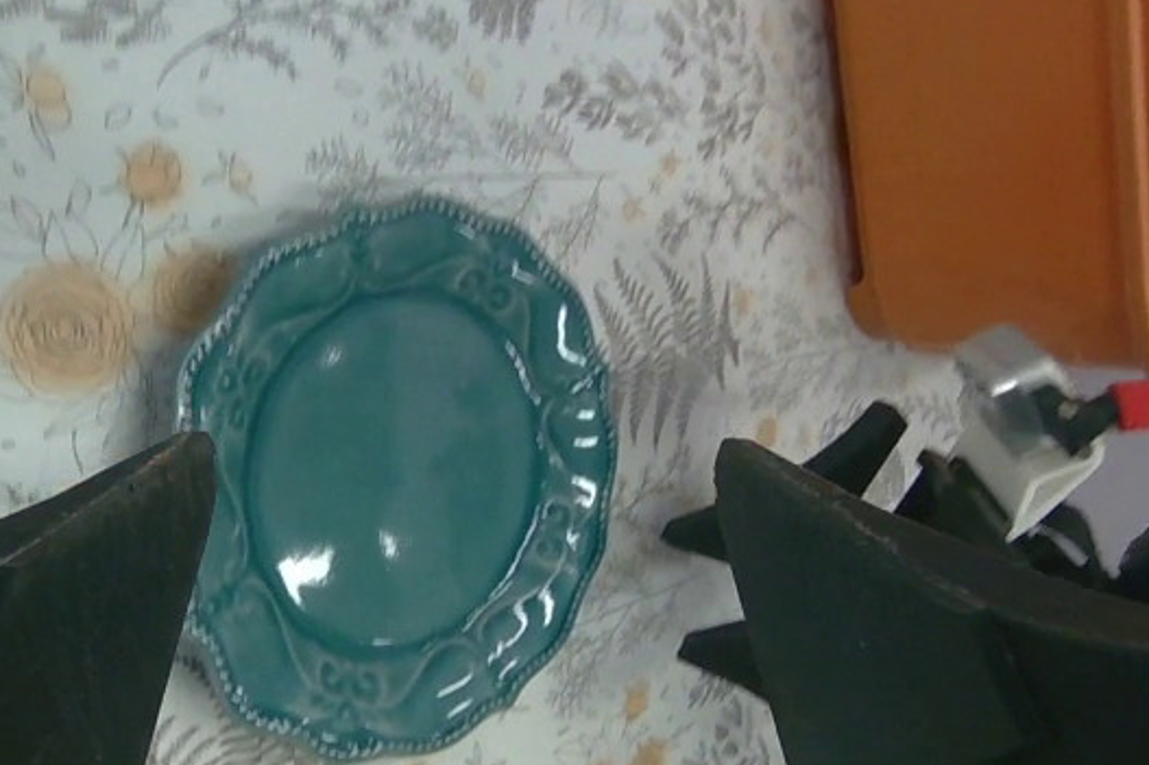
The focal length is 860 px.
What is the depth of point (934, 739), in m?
0.080
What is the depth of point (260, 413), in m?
0.283
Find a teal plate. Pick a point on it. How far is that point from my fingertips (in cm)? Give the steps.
Where the fingertips would meet: at (463, 455), depth ≈ 14.9 cm
Teal plate: at (393, 386), depth ≈ 32.0 cm
Forward = object depth - fingertip depth = 32.0 - 14.9 = 17.1 cm
Right of the fingertips ≈ -2.8 cm
Down from the fingertips ≈ -0.5 cm
Total distance = √(forward² + right² + down²) = √(17.1² + (-2.8)² + (-0.5)²) = 17.3 cm
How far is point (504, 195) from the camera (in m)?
0.367
